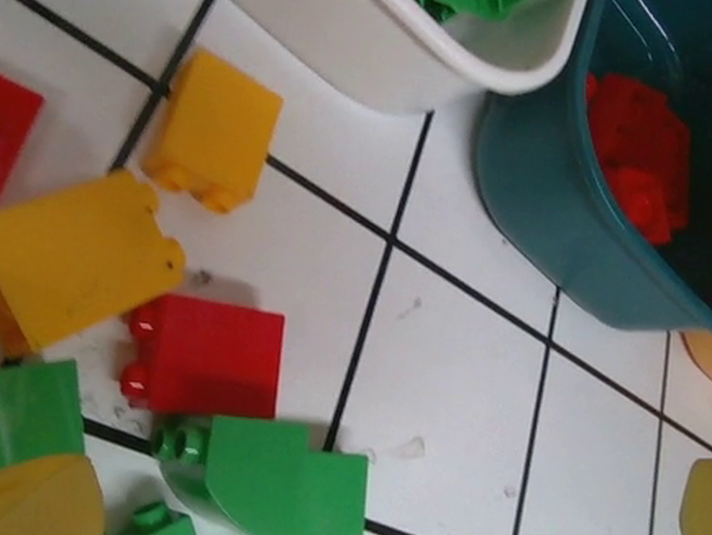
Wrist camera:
To get to the yellow-orange lego at 209,151, what vertical direction in the photo does the red lego at 209,355 need to move in?
[a] up [b] down
a
Would the fingers be to the right of the red lego at 209,355 in this picture?
[a] Yes [b] No
a
Seen in this image, does the gripper lie right or left of the yellow-orange lego at 209,151?
[a] left [b] right
b
